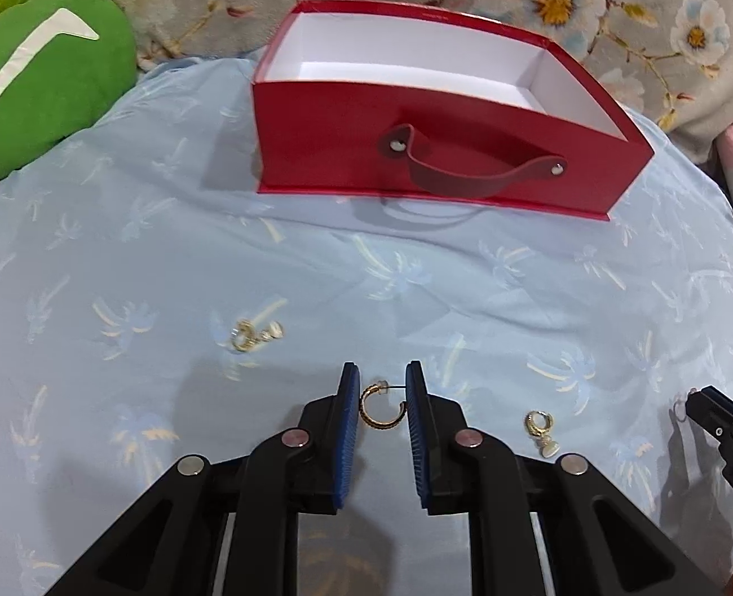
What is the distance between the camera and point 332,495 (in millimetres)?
63

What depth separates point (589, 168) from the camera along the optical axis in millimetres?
226

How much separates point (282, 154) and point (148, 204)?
0.377 ft

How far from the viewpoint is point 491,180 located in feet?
0.66

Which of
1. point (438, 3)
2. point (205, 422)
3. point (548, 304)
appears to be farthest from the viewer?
point (438, 3)

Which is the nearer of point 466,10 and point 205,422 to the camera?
point 205,422

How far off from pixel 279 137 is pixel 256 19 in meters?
0.34

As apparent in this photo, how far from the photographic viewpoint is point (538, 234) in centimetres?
24.9

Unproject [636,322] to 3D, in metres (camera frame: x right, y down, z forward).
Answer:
(0.204, 0.022, 0.206)

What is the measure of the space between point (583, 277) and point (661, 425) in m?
0.13

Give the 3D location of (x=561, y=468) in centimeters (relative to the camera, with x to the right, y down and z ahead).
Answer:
(4.2, 3.8, 6.0)

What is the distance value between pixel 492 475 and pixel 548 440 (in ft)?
0.39

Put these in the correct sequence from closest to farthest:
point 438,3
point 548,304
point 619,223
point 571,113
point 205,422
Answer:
point 205,422 < point 548,304 < point 619,223 < point 571,113 < point 438,3

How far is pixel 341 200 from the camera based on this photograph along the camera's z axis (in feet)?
0.81

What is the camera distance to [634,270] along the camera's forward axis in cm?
24.2

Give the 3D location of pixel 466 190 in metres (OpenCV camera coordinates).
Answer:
(0.065, -0.069, 0.211)

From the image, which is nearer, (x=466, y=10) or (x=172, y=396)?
(x=172, y=396)

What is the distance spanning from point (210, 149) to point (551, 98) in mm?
403

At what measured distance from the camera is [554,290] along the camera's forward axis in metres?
0.21

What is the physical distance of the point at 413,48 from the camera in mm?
346

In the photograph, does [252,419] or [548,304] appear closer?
[252,419]

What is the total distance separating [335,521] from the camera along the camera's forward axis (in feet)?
0.41

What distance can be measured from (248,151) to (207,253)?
0.12 meters
